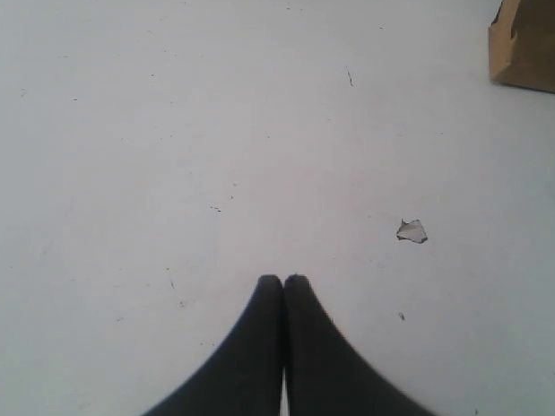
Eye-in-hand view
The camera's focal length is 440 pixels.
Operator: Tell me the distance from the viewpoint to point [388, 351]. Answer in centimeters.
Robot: 24.9
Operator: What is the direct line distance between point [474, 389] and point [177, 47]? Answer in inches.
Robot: 17.9
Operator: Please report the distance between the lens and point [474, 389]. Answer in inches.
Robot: 9.3
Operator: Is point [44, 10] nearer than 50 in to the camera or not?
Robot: yes
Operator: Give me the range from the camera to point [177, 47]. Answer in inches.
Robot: 20.3
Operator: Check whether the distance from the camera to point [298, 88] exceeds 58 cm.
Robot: no
